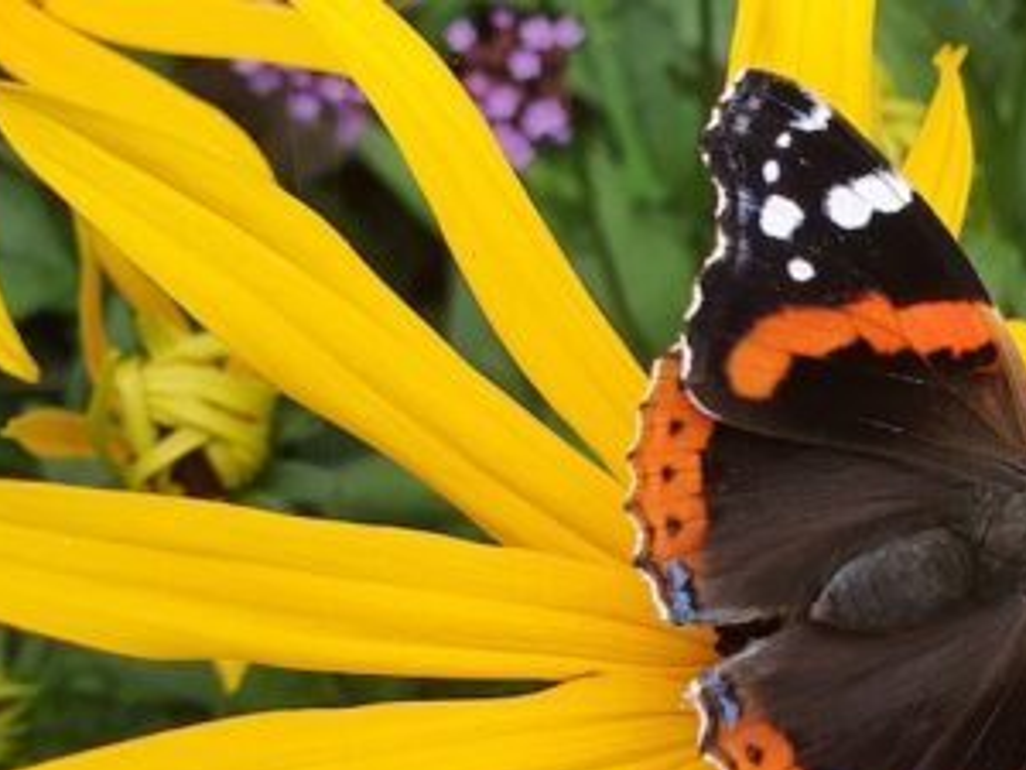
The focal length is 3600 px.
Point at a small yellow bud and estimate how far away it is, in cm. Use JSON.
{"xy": [182, 415], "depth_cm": 22.6}
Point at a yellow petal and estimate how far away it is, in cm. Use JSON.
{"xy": [312, 323], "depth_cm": 18.9}
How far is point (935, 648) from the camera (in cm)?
19.5
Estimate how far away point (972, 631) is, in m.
0.196
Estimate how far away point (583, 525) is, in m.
0.200
